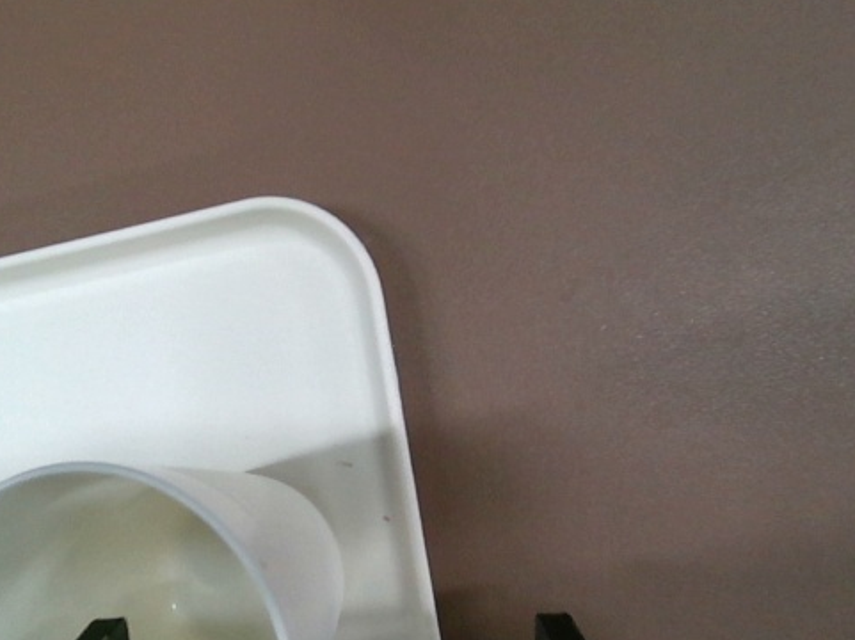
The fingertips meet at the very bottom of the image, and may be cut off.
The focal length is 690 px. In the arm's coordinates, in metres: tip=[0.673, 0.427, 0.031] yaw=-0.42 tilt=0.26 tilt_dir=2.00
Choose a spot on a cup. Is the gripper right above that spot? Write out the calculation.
Cup: pixel (217, 564)
Spot straight below the gripper: (332, 626)
Error right in the image ≈ -0.041 m
Error up in the image ≈ 0.008 m
Image right, in the arm's axes = (cos(yaw), sin(yaw)) = (cos(-0.42), sin(-0.42)) = (0.913, -0.408)
Image up, in the arm's axes = (-sin(yaw), cos(yaw)) = (0.408, 0.913)
Move = error right × image right + error up × image up = -0.041 × (0.913, -0.408) + 0.008 × (0.408, 0.913) = (-0.034, 0.024) m
Goal = tip + move = (0.673, 0.427) + (-0.034, 0.024) = (0.639, 0.451) m
Distance to move = √((-0.034)² + 0.024²) = 0.042 m
Lined up (within 0.02 m)? 0.042 ≥ 0.02, so no
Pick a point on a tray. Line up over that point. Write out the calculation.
Tray: pixel (208, 338)
Spot straight below the gripper: (332, 626)
Error right in the image ≈ -0.043 m
Error up in the image ≈ 0.073 m
Image right, in the arm's axes = (cos(yaw), sin(yaw)) = (cos(-0.42), sin(-0.42)) = (0.913, -0.408)
Image up, in the arm's axes = (-sin(yaw), cos(yaw)) = (0.408, 0.913)
Move = error right × image right + error up × image up = -0.043 × (0.913, -0.408) + 0.073 × (0.408, 0.913) = (-0.009, 0.084) m
Goal = tip + move = (0.673, 0.427) + (-0.009, 0.084) = (0.664, 0.511) m
Distance to move = √((-0.009)² + 0.084²) = 0.084 m
Lined up already (within 0.02 m)? 0.084 ≥ 0.02, so no
